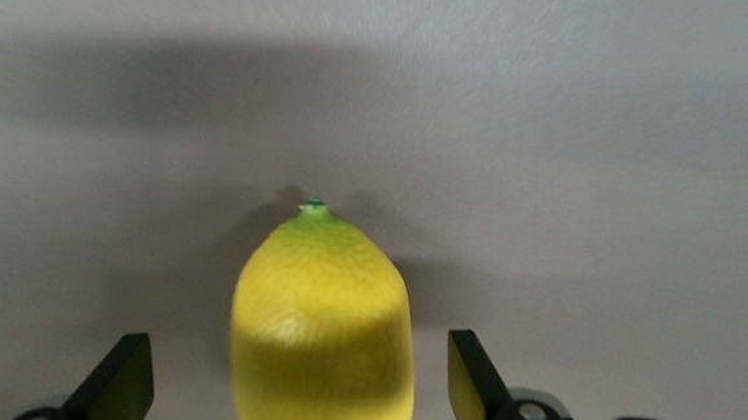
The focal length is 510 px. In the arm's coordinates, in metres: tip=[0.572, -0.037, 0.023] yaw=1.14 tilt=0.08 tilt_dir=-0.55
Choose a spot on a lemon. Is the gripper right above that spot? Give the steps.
Lemon: pixel (321, 328)
Spot straight below the gripper: (301, 337)
Error right in the image ≈ 0.008 m
Error up in the image ≈ 0.018 m
Image right, in the arm's axes = (cos(yaw), sin(yaw)) = (cos(1.14), sin(1.14)) = (0.418, 0.909)
Image up, in the arm's axes = (-sin(yaw), cos(yaw)) = (-0.909, 0.418)
Move = error right · image right + error up · image up = 0.008 · (0.418, 0.909) + 0.018 · (-0.909, 0.418) = (-0.013, 0.015) m
Goal = tip + move = (0.572, -0.037) + (-0.013, 0.015) = (0.559, -0.022) m
Length of the move = √((-0.013)² + 0.015²) = 0.01985 m
Lined up (within 0.02 m)? 0.01985 < 0.02, so yes
